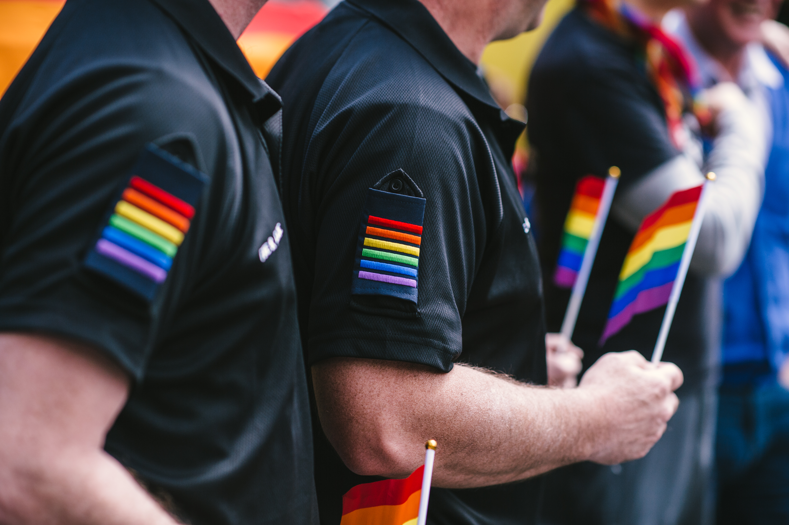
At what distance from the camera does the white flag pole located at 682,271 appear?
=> Approximately 110 cm
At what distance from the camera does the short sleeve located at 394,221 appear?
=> Approximately 87 cm
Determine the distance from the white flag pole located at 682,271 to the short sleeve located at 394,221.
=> Approximately 37 cm
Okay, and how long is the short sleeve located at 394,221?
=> Approximately 22 cm
